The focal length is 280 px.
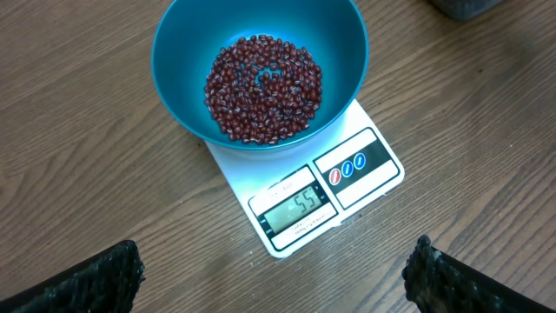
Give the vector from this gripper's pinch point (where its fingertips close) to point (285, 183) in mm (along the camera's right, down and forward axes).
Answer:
(7, -9, 173)

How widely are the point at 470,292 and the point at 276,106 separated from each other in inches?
8.55

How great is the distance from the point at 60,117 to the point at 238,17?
0.769ft

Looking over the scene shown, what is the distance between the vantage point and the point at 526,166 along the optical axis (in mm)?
284

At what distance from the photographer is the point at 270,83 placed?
272mm

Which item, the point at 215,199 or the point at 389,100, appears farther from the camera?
the point at 389,100

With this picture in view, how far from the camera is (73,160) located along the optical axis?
1.000 ft

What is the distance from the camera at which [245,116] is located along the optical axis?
0.26 meters

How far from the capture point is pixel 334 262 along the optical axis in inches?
10.49

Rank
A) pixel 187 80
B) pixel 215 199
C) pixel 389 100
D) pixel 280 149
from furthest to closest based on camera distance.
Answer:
pixel 389 100 > pixel 215 199 > pixel 187 80 > pixel 280 149

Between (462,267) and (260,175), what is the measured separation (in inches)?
8.14

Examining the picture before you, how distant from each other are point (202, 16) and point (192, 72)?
5.1 cm

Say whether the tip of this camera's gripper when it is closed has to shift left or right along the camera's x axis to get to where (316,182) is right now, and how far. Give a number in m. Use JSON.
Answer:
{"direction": "right", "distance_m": 0.036}

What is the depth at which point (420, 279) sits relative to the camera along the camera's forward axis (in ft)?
0.30

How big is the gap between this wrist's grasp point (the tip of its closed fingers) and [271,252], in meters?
0.17

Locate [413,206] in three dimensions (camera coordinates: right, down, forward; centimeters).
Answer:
(13.2, 4.9, 27.8)

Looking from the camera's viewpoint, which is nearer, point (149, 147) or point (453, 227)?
point (453, 227)

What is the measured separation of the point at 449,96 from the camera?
308mm

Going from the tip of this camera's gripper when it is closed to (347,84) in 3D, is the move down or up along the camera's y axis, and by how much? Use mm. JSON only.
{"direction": "up", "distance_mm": 92}

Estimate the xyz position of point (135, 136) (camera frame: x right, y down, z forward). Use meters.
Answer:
(-0.158, -0.022, 0.310)

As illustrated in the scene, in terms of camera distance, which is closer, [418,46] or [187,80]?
[187,80]

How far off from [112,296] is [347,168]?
8.82 inches

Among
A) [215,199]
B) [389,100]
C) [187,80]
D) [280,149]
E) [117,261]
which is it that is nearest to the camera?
[117,261]

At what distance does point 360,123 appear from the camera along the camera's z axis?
0.28 metres

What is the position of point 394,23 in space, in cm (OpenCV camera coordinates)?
(13.8, -16.0, 33.6)

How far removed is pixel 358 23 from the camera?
0.715 feet

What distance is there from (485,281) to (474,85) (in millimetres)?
314
